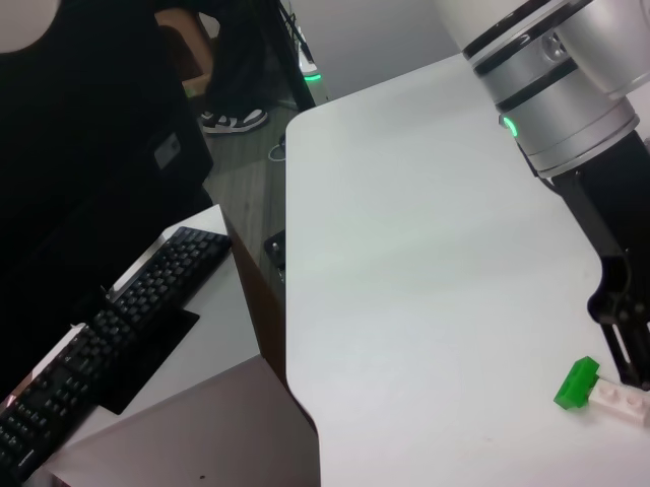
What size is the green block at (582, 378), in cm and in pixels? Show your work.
True size ≈ 3.4 cm
Edges: (565, 409), (592, 361)
Apparent size = √((592 - 565)² + (409 - 361)²) = 55 px
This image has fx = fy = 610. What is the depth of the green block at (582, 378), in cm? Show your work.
Distance from the camera = focal length × true size / apparent size = 610 × 3.4 / 55 = 37.7 cm
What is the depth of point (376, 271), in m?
0.509
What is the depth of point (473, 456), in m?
0.375
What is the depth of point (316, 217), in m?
0.584
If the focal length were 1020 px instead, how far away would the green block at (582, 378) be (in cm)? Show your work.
Distance from the camera = focal length × true size / apparent size = 1020 × 3.4 / 55 = 63.1 cm
